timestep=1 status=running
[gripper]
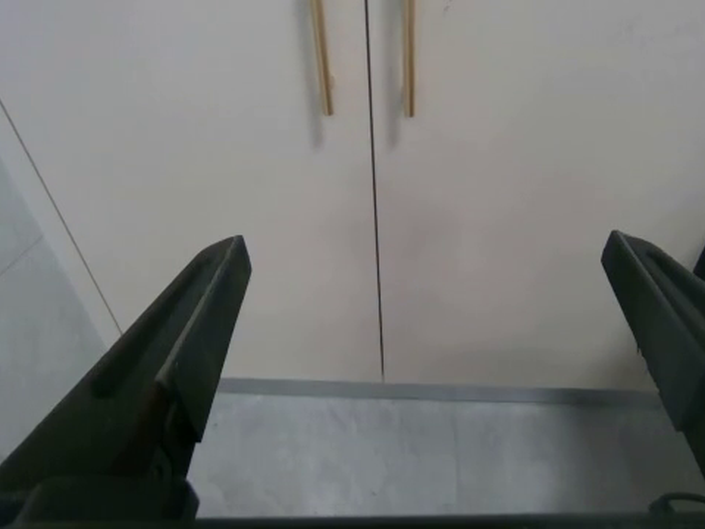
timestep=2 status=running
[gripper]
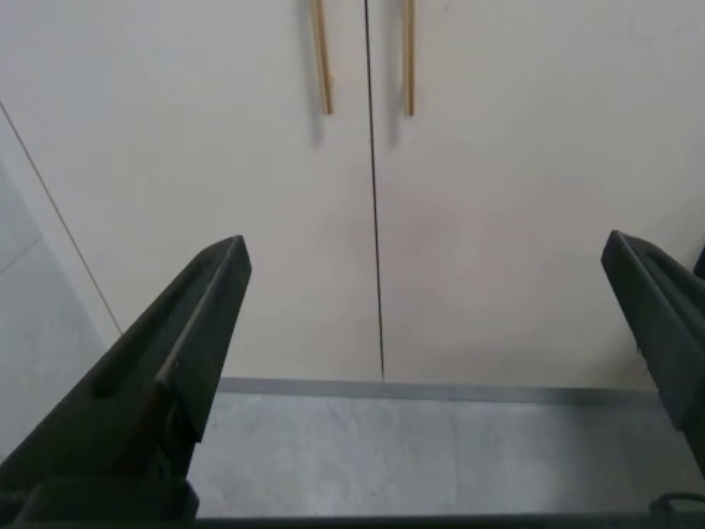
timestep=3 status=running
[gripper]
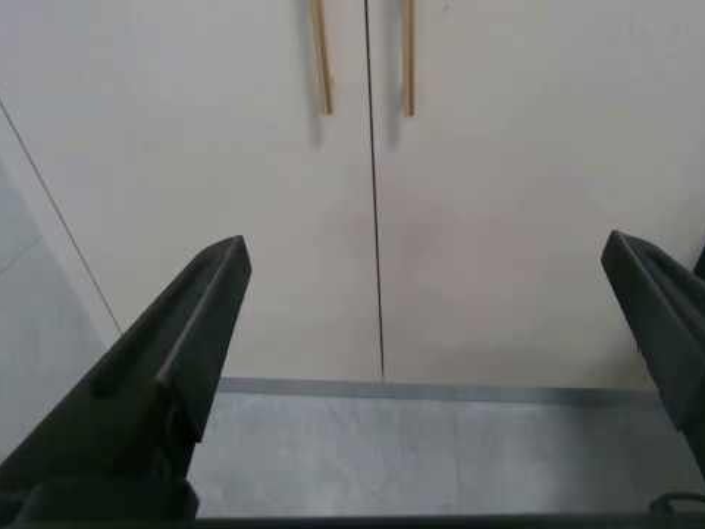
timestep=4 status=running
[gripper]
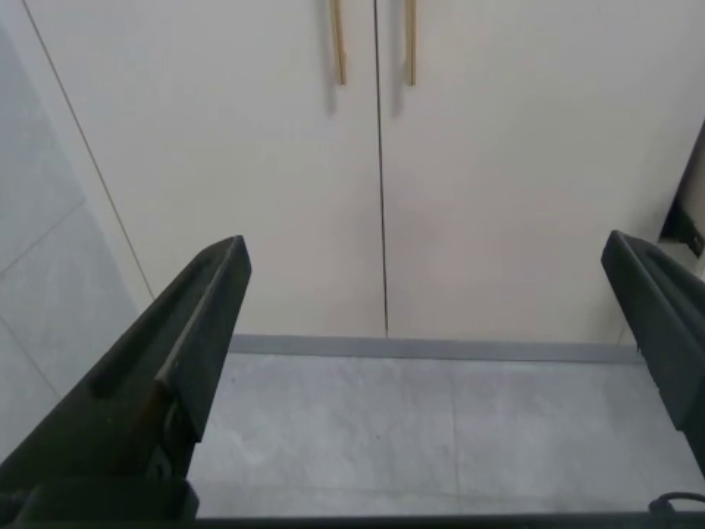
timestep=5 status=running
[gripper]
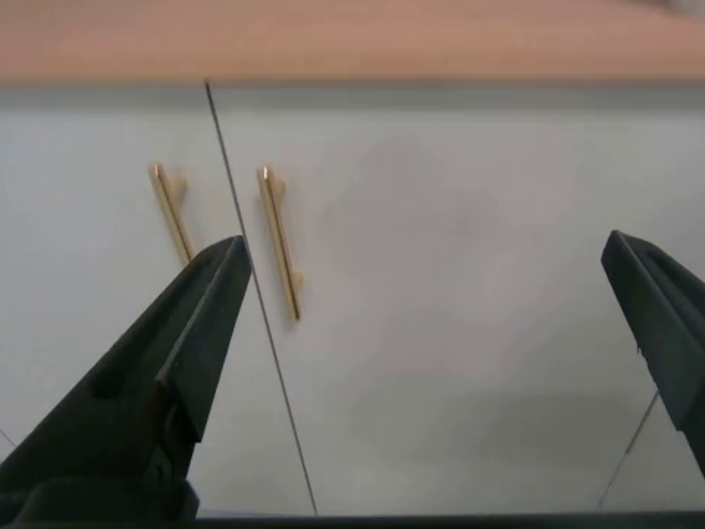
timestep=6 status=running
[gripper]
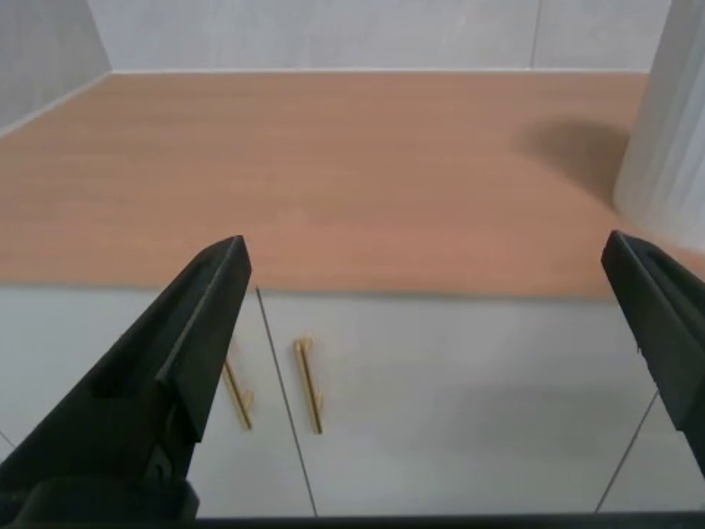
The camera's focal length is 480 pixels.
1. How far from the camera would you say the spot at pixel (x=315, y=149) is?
60cm.
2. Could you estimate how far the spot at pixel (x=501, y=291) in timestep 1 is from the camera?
63cm.
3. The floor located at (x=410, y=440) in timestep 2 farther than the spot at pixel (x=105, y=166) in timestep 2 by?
24cm.
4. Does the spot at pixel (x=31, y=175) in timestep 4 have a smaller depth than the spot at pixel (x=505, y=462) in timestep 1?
Yes.
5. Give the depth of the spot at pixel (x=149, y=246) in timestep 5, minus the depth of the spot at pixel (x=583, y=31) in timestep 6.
-36cm.
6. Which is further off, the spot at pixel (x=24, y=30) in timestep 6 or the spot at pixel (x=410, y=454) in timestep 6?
The spot at pixel (x=24, y=30) in timestep 6.
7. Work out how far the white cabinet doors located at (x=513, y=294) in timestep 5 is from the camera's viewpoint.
40cm.
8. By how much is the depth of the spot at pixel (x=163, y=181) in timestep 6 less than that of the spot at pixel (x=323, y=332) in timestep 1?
17cm.
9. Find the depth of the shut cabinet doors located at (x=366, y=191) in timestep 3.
56cm.
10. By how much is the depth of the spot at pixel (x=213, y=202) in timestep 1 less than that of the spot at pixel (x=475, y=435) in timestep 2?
22cm.
